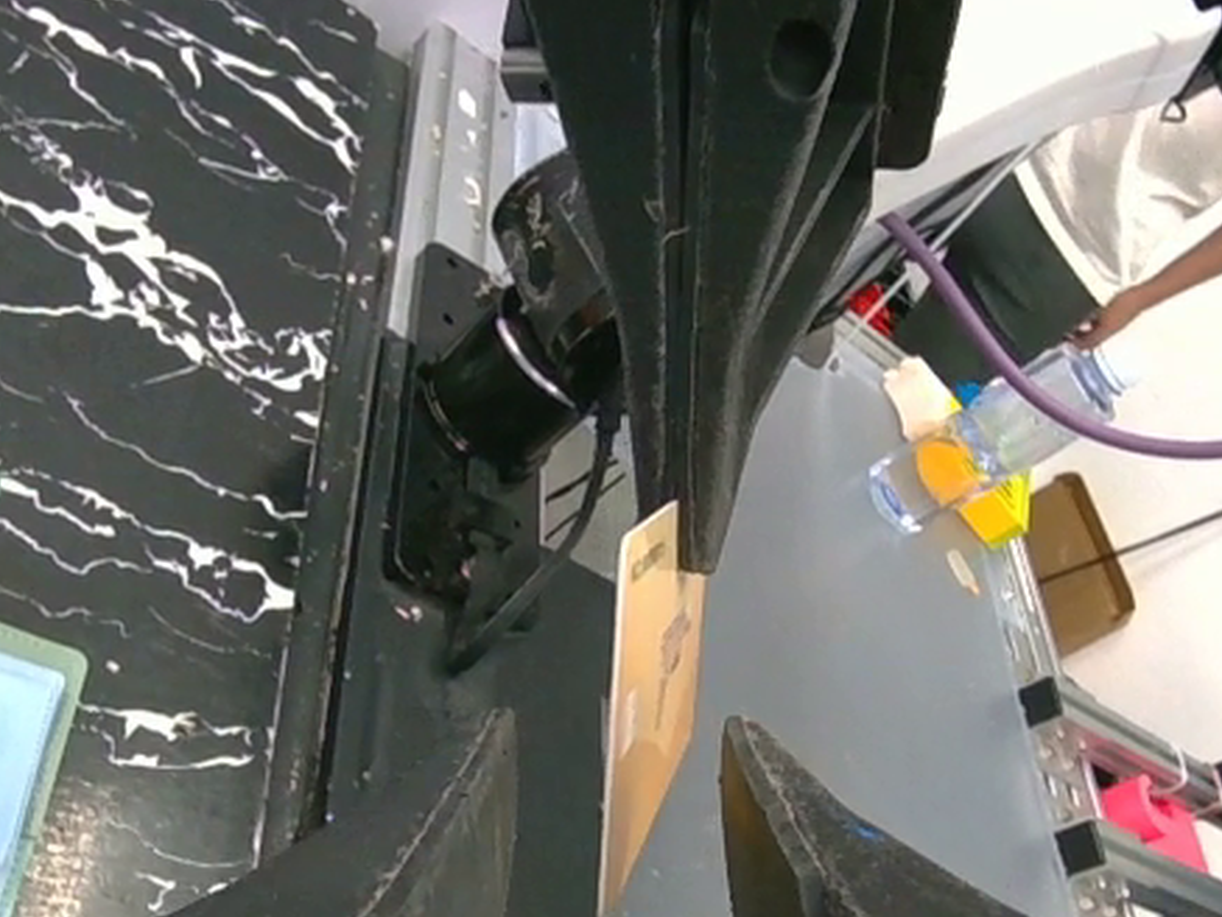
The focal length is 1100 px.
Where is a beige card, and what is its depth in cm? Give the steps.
Location: (638, 711)
Edge pixels: (644, 842), (666, 508)
Size in the image = √((666 - 644)² + (842 - 508)²) = 335 px
Actual size ≈ 5.1 cm
Depth = focal length × actual size / size in the image = 1100 × 5.1 / 335 = 16.7 cm
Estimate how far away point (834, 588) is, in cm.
65.0
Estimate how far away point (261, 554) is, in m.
0.384
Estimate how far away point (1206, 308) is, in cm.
242.0
